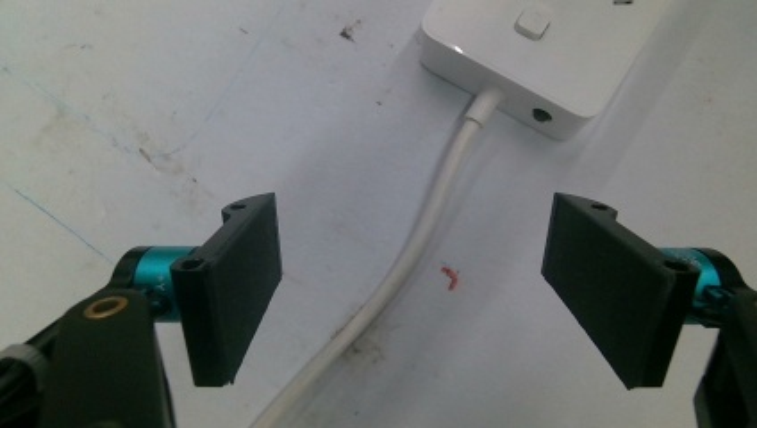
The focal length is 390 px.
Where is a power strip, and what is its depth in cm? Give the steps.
Location: (550, 49)
Opposite edges: (429, 69), (629, 69)
Apparent size = 629 - 429 = 200 px
Real size ≈ 8.5 cm
Depth = focal length * real size / apparent size = 390 * 8.5 / 200 = 16.6 cm
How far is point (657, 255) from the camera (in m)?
0.076
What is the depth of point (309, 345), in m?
0.185
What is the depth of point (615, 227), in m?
0.087
